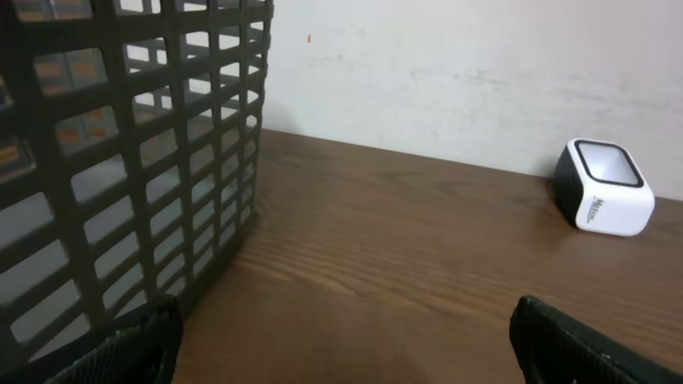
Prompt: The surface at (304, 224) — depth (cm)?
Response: 41.1 centimetres

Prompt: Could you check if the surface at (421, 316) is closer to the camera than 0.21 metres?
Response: no

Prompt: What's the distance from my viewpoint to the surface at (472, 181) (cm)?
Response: 55.2 centimetres

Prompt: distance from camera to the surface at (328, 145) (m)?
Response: 0.621 metres

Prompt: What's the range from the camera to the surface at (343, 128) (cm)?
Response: 63.0 centimetres

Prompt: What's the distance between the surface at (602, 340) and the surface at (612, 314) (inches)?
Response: 13.9 inches

